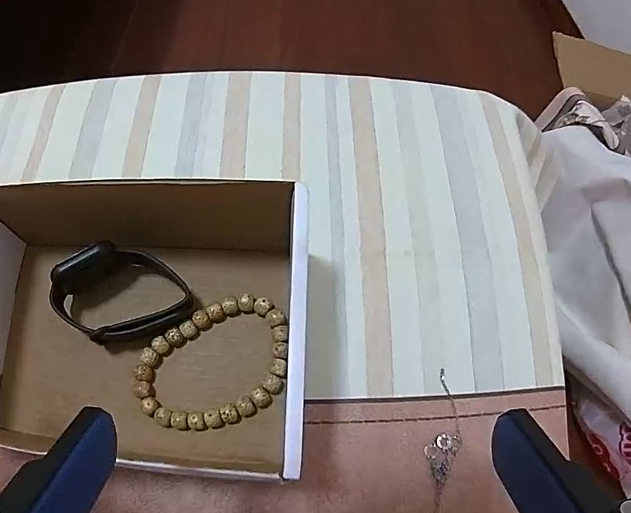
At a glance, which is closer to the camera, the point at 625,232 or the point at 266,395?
the point at 266,395

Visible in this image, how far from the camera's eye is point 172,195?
201 mm

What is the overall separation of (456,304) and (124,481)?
8.06 inches

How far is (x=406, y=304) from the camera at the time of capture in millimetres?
250

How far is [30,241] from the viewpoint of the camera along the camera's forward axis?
24.5 cm

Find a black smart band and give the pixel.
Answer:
(120, 295)

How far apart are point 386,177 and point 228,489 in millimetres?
201

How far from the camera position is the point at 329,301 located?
9.79 inches

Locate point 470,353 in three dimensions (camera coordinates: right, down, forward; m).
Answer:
(0.085, 0.053, 0.241)

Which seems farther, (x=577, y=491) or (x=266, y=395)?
(x=266, y=395)

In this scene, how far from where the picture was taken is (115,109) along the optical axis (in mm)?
297

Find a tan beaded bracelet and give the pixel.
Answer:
(217,364)

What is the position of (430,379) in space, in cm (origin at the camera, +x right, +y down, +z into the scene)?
(6.1, 6.4, 23.5)

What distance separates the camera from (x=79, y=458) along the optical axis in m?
0.081

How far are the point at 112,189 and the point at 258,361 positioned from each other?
113mm

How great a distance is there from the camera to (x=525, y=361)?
24.0cm

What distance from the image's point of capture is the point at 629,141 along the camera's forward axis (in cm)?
68.8

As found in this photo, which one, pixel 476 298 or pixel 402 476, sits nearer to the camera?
pixel 402 476
